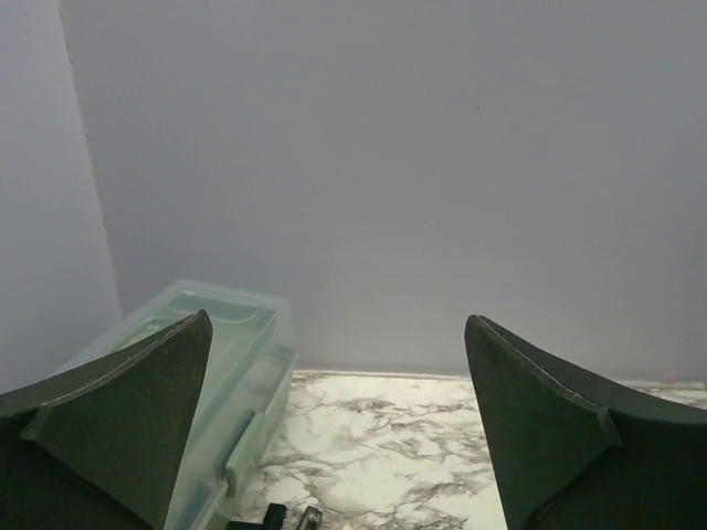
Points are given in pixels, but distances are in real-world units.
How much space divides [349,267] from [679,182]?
1.842ft

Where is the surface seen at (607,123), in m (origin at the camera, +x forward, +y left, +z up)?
(0.652, -0.380, 0.225)

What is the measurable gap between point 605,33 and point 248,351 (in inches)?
25.58

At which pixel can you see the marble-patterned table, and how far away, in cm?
(376, 453), 66.5 cm

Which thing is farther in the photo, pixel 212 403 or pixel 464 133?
pixel 464 133

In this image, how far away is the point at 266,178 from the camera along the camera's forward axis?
671 millimetres

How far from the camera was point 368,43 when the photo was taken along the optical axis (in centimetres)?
59.2

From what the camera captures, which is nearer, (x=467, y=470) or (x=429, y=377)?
(x=467, y=470)

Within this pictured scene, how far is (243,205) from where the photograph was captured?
2.261 ft

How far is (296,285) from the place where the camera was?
75.8 cm

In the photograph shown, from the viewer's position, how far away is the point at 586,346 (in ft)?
2.779

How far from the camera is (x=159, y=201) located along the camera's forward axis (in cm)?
68.0

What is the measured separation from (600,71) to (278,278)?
0.588m

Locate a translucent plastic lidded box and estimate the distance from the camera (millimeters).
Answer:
(222, 353), 523 millimeters

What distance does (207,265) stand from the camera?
0.734 m

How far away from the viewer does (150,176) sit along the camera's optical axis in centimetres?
66.1

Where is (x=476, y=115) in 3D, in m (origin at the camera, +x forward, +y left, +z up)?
(0.641, -0.178, 0.231)

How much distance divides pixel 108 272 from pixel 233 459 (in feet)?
1.380

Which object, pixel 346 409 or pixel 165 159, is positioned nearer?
pixel 165 159
